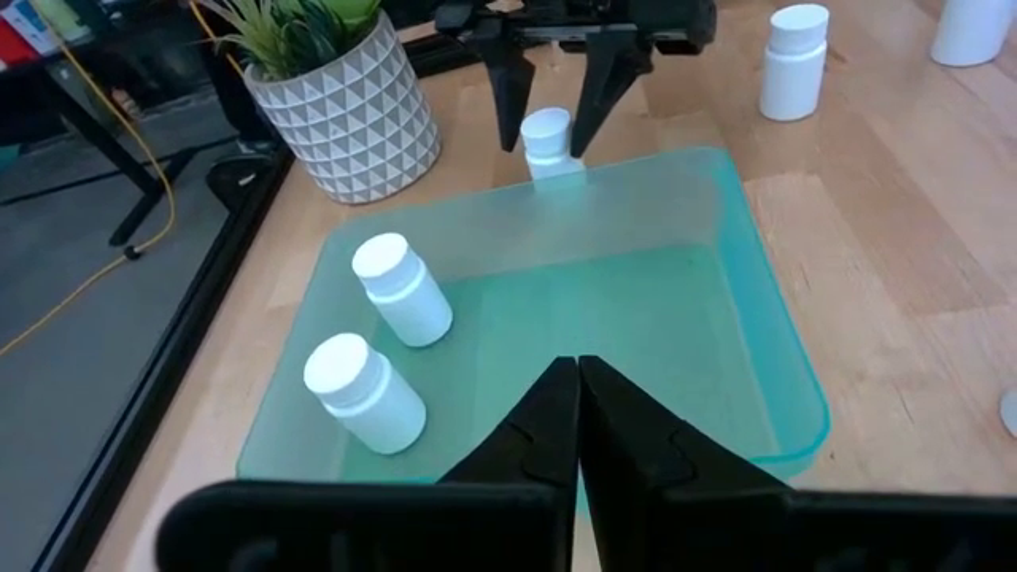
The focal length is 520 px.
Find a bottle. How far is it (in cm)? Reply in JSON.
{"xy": [369, 398], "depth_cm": 26.0}
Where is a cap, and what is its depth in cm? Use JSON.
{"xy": [800, 23], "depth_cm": 34.2}
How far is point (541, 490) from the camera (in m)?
0.036
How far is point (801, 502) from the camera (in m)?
0.034
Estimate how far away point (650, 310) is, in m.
0.310
